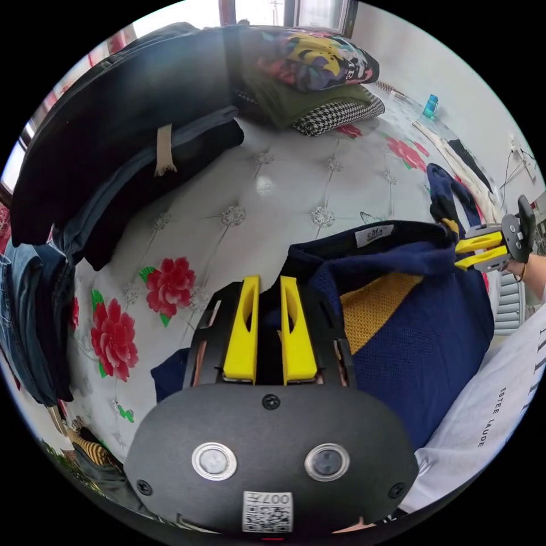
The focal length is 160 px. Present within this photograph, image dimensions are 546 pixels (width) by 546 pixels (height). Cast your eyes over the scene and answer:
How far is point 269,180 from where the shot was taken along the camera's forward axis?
0.244 metres

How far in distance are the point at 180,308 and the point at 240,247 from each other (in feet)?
0.406

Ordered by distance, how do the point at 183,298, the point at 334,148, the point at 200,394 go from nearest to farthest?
the point at 200,394 < the point at 183,298 < the point at 334,148

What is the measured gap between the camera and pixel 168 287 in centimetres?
20.8

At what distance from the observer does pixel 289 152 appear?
25.9cm

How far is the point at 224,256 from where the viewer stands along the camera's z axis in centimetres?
21.7

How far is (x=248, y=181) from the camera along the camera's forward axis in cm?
24.3

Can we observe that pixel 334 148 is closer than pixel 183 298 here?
No

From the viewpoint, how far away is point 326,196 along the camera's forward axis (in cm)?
23.9

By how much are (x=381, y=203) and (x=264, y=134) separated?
0.945 feet

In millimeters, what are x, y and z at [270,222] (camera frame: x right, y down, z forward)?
(-7, -82, 228)

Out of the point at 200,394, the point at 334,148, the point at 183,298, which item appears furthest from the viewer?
the point at 334,148

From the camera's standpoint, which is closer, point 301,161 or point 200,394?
point 200,394

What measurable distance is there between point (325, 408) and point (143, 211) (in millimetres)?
377

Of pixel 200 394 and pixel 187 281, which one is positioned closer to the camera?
pixel 200 394

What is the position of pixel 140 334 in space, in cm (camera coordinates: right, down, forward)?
(-21.6, 9.2, 19.3)

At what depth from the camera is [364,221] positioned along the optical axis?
0.760 ft

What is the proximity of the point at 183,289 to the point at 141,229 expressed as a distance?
0.157 metres

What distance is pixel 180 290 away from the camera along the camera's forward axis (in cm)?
20.7

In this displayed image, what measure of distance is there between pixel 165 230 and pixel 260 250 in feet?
0.556

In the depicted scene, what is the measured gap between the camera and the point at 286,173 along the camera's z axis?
0.810 ft

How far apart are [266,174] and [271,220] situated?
97 mm

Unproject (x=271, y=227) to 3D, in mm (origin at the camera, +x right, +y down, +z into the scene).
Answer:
(-5, -72, 226)
